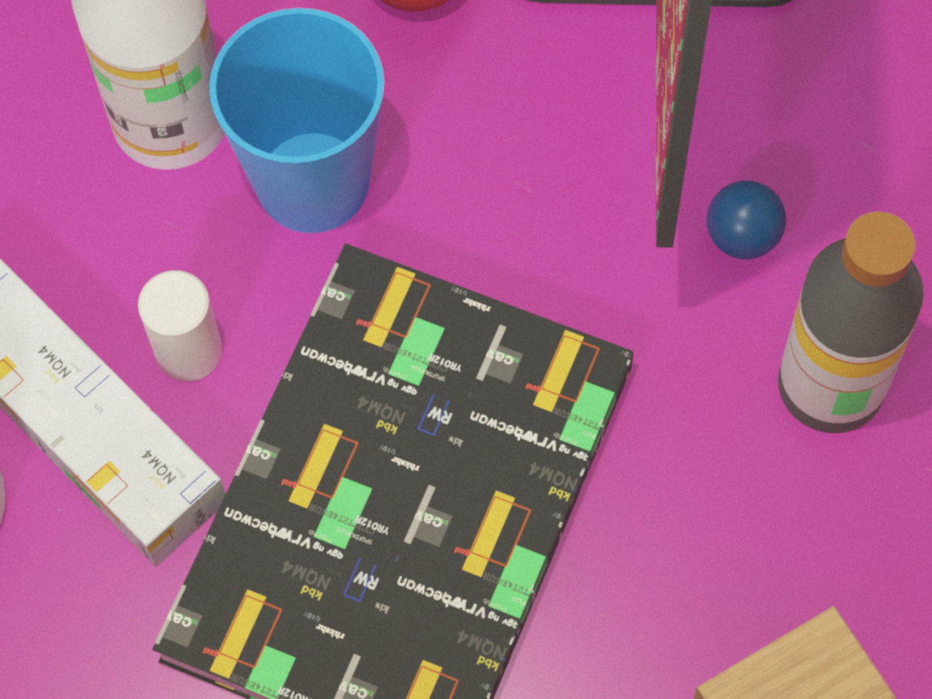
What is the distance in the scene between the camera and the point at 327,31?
1.173 metres

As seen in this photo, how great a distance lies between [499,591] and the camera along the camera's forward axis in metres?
1.141

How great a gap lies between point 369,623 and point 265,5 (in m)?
0.352

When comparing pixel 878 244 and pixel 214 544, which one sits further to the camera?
pixel 214 544

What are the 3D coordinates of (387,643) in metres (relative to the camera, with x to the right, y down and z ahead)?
(-0.037, 0.137, 1.132)

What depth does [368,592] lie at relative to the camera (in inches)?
44.94

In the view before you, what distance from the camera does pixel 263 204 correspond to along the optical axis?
4.023 ft

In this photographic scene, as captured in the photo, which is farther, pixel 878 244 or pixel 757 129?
pixel 757 129

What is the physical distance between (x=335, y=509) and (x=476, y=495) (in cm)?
6.8

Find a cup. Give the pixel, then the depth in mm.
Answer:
(300, 111), 1236 mm

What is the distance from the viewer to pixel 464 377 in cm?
118.2

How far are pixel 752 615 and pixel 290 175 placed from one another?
305 millimetres

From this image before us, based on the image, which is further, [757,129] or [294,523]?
[757,129]

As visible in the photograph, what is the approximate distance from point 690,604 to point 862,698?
110 millimetres

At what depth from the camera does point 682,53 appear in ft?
3.166

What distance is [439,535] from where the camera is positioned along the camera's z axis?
3.778ft

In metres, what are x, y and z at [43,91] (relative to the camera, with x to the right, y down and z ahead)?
(-0.221, -0.135, 1.270)

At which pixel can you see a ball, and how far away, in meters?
[745, 220], 1.195 meters

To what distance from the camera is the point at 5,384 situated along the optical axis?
117.0 cm
